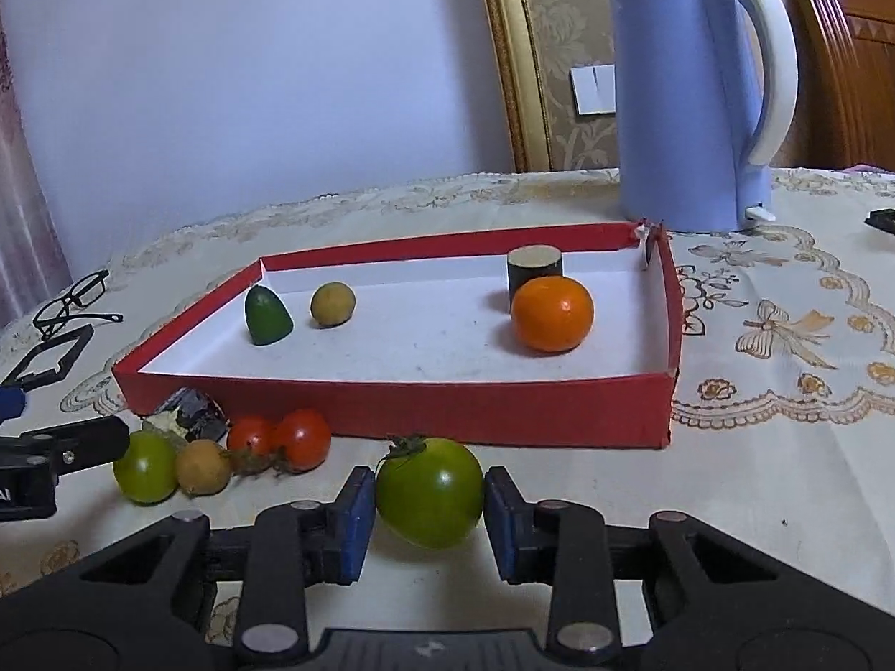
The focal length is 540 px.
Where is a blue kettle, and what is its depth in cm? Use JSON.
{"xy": [699, 130], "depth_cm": 36.7}
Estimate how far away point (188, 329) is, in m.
0.364
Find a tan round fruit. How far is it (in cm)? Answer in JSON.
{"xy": [332, 305], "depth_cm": 35.1}
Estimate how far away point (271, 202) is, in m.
1.120
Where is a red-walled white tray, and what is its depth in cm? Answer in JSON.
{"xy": [428, 354], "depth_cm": 30.5}
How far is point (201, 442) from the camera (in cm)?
23.1
